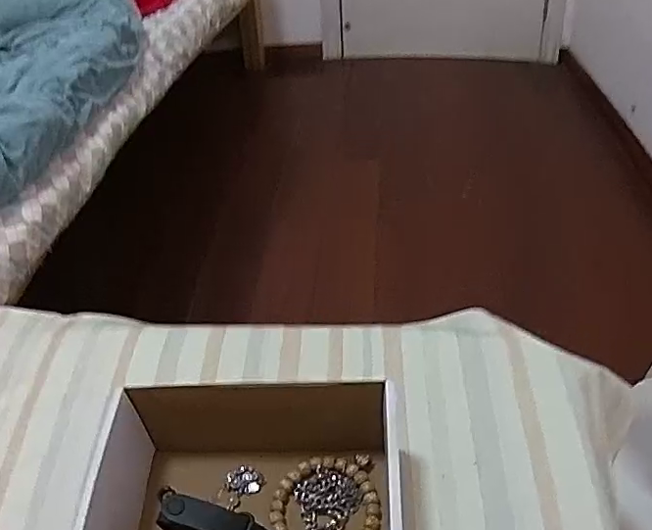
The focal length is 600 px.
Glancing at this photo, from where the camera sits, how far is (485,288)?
1.205 m

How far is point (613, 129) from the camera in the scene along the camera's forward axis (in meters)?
1.735

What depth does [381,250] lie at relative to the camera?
1323 mm

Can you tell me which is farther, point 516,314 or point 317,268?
point 317,268

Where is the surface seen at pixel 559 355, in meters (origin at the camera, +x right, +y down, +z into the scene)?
(0.188, 0.070, 0.458)

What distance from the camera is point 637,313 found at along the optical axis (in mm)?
1123

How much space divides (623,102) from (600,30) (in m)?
0.348

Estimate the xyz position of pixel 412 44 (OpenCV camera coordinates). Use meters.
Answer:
(0.317, -0.896, 2.307)

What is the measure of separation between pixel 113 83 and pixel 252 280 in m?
0.506

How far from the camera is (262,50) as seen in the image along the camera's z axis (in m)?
2.355

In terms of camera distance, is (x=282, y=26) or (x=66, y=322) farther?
(x=282, y=26)

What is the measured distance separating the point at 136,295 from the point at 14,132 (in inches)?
23.28

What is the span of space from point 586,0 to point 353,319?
1.596 metres

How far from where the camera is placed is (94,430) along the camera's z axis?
43.9cm

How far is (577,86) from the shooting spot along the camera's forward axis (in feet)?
6.797

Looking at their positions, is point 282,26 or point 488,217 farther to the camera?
point 282,26

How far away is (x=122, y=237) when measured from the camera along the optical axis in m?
1.448

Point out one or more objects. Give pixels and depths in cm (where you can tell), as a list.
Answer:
- open cardboard box (98, 497): 32.0 cm
- black band (205, 525)
- wooden bead bracelet (367, 497)
